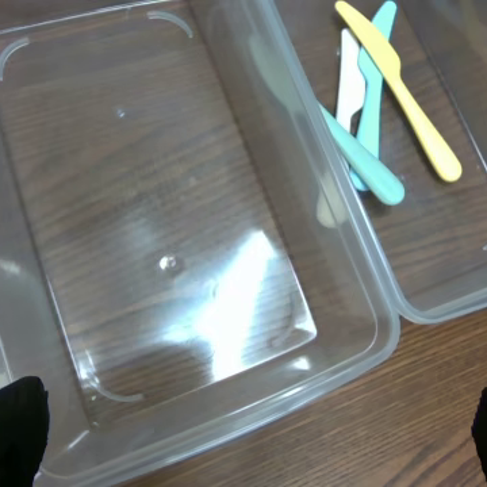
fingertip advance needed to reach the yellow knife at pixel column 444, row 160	26.8 centimeters
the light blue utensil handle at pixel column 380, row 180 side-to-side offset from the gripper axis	8.7 centimeters right
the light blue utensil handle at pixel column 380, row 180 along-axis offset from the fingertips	24.7 centimeters
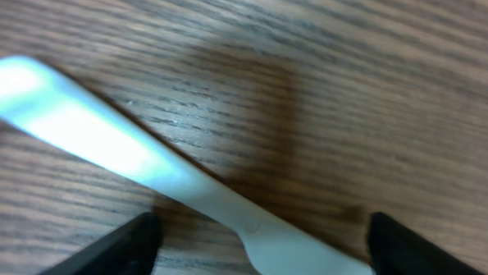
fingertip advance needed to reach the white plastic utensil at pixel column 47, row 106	1.1 centimeters
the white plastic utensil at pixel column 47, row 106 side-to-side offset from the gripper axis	7.1 centimeters left
